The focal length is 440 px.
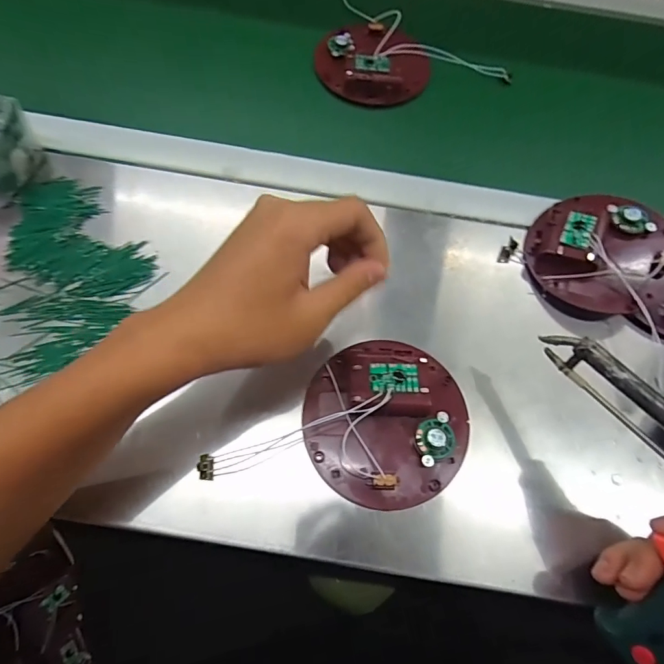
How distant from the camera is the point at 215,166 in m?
0.408

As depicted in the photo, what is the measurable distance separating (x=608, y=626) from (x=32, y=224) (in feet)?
1.684

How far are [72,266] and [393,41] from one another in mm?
385

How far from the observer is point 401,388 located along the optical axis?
12.45 inches

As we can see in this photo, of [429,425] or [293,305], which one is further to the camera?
[429,425]

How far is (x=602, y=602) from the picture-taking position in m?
0.289

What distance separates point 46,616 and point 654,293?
0.913 m

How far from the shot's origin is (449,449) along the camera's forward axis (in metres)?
0.315

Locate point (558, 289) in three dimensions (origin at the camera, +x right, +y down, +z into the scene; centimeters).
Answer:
(19.2, -3.6, 37.0)

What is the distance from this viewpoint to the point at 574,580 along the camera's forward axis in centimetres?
30.4

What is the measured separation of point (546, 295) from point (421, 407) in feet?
0.537

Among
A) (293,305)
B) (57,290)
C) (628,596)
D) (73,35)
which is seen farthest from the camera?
(73,35)

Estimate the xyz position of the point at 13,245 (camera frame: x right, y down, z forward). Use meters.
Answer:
(-0.263, -0.072, 0.361)

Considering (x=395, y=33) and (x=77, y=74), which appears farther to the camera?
(x=77, y=74)

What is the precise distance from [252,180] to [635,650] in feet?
1.457

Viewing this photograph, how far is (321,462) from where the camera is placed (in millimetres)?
312

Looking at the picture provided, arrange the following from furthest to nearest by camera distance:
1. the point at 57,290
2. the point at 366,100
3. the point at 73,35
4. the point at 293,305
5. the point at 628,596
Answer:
the point at 73,35 > the point at 366,100 > the point at 57,290 > the point at 628,596 > the point at 293,305

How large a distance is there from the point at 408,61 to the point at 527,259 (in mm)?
245

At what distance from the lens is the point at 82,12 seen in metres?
0.671

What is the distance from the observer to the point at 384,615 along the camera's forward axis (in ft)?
1.658

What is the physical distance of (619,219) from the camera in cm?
38.0

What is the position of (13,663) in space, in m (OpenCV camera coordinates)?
(-0.465, 0.483, 0.637)

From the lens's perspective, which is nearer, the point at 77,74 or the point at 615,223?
the point at 615,223
